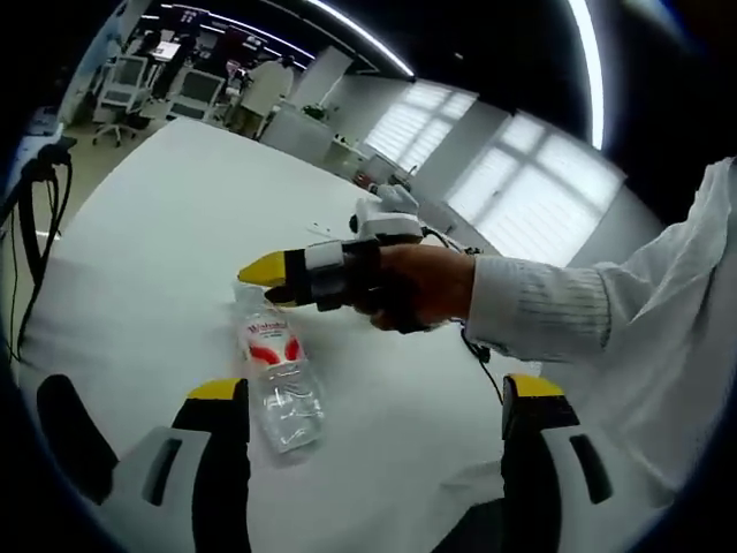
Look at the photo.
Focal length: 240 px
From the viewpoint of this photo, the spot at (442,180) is 302 cm away.
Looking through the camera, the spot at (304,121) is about 135 cm away.
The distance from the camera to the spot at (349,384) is 27 cm.
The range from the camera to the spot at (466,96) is 288 cm.
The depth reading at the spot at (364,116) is 445 cm.
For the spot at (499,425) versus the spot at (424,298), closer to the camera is the spot at (424,298).
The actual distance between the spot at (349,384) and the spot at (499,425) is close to 33 cm.
